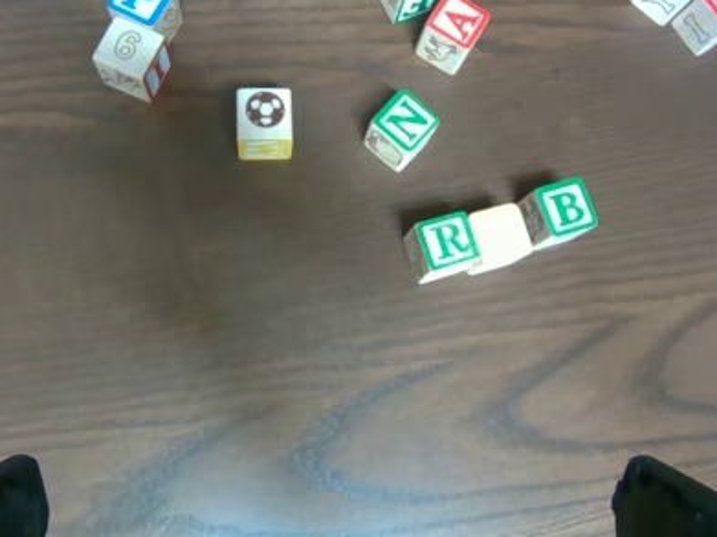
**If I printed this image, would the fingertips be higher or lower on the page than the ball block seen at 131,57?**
lower

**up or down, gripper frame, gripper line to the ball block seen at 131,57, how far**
up by 39 millimeters

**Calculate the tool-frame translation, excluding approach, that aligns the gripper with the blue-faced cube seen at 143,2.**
left by 101 millimeters and up by 66 millimeters

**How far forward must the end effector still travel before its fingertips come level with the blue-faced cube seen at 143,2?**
293 millimeters

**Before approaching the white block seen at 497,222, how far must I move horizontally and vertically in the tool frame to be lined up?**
right by 94 millimeters and down by 42 millimeters

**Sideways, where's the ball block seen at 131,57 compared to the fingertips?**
left by 106 millimeters

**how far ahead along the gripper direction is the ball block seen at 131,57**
273 millimeters

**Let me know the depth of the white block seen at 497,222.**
325 millimeters

